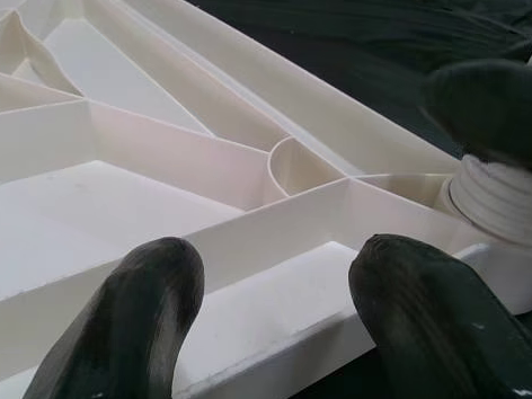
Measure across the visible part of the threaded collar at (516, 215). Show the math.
True size ≈ 2.1 cm
Edges: (508, 242), (530, 172)
Apparent size = √((530 − 508)² + (242 − 172)²) = 73 px
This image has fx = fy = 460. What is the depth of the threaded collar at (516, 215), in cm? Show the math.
Depth = focal length × true size ÷ apparent size = 460 × 2.1 ÷ 73 = 13.2 cm
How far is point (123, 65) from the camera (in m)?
0.299
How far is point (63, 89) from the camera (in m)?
0.246
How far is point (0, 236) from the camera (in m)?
0.170
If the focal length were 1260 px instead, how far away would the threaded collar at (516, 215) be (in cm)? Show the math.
Depth = focal length × true size ÷ apparent size = 1260 × 2.1 ÷ 73 = 36.2 cm
